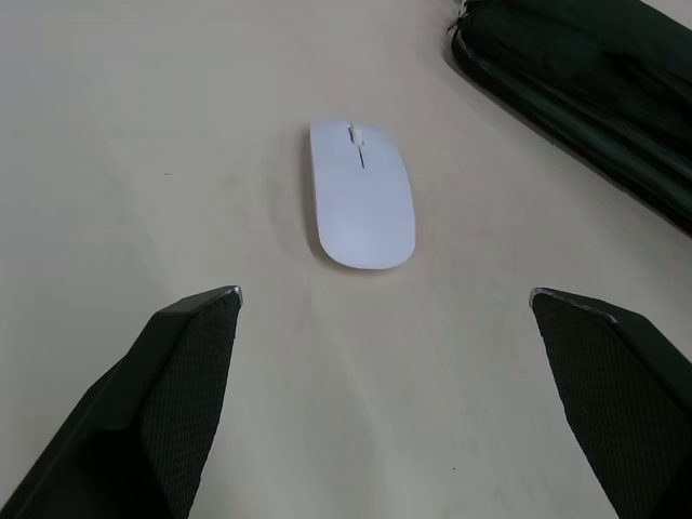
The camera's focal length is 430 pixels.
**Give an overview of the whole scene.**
A white computer mouse sits on a pale, slightly smudged surface. A dark fabric item lies in the top right corner, and two black gripper jaws reach in from the bottom left and bottom right.

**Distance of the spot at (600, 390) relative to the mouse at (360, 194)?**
Looks like 18 cm.

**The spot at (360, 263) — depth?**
Roughly 22 cm.

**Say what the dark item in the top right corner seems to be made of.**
Dark fabric

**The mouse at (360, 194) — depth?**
The mouse at (360, 194) sits about 24 cm away.

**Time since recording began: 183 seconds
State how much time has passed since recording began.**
183 seconds have passed since recording began.

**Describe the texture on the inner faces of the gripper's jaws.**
The inner faces are covered in a fine, grid-like texture.

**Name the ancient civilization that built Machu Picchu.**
Machu Picchu was built by the Inca civilization.

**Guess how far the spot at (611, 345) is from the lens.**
I'd estimate 7 cm.

